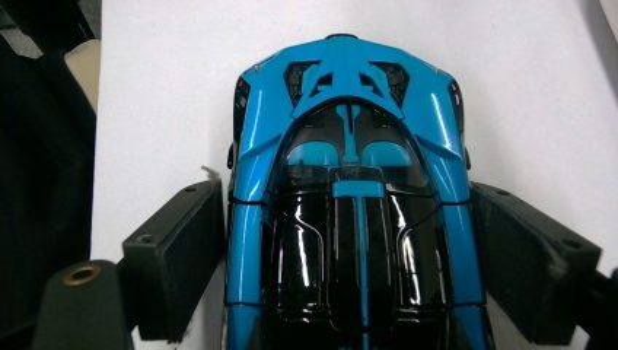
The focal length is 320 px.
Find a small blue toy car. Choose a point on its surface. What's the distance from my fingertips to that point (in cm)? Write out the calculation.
Where the fingertips would meet: at (333, 193), depth ≈ 11.2 cm
Small blue toy car: at (354, 276), depth ≈ 6.2 cm
Forward = object depth − fingertip depth = 6.2 − 11.2 = -5.0 cm
Right of the fingertips ≈ 0.0 cm
Down from the fingertips ≈ 1.3 cm
Distance = √(forward² + right² + down²) = √((-5.0)² + 0.0² + 1.3²) = 5.2 cm
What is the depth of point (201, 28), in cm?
13.2
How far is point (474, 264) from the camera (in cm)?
6.9
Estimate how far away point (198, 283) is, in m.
0.077
